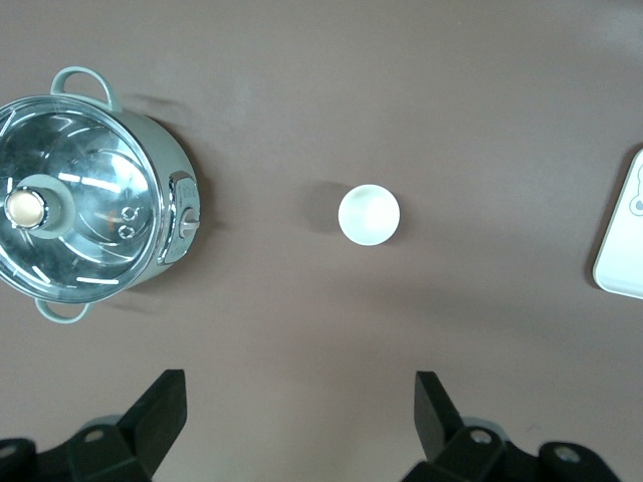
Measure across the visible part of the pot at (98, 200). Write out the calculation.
True size ≈ 23.7 cm
Edge pixels: (22, 99), (134, 283)
Size in the image = sqrt((134 - 22)^2 + (283 - 99)^2) = 215 px
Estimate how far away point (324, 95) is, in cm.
54.7
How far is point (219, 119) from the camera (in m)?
0.558
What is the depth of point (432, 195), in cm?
56.8
